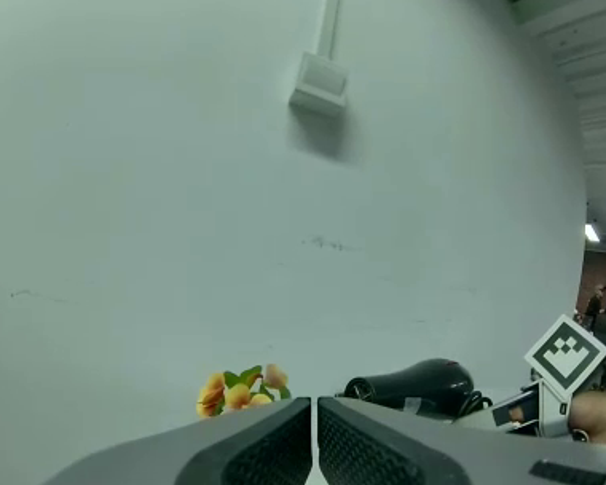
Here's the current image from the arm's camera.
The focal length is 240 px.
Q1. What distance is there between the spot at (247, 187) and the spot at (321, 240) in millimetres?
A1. ~142 mm

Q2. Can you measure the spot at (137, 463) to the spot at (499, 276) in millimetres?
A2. ~828 mm

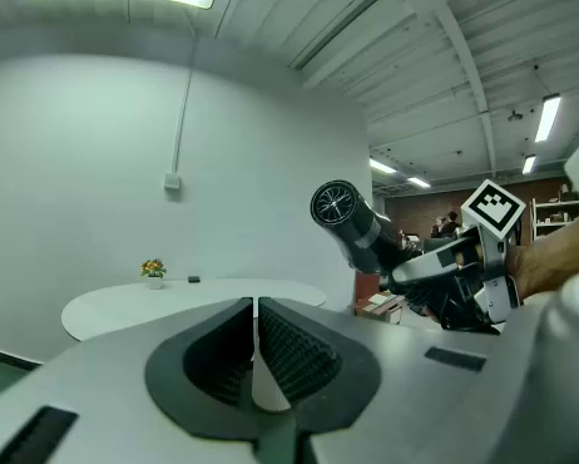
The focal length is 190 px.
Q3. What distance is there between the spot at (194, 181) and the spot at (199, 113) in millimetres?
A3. ~448 mm

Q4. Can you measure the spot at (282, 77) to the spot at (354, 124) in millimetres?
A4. ~935 mm

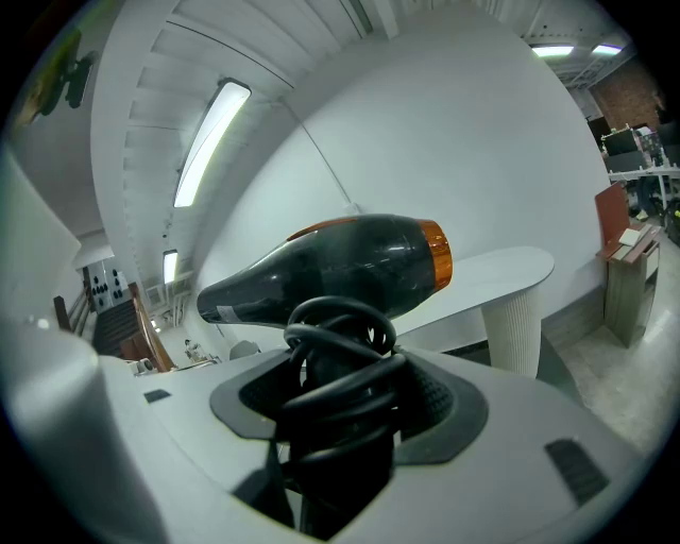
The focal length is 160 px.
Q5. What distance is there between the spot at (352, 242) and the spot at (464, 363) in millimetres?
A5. ~93 mm

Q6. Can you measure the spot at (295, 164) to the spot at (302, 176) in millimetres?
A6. ~126 mm

